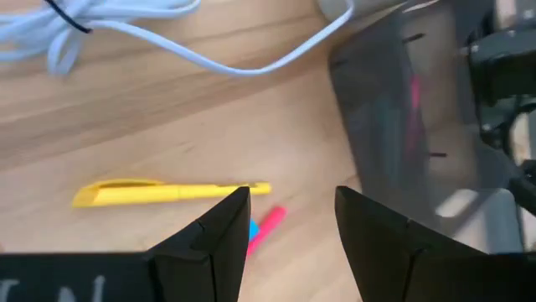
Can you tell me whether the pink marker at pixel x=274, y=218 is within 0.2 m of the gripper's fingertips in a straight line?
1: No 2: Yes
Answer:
2
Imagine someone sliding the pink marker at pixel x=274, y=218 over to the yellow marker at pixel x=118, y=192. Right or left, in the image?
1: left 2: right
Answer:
1
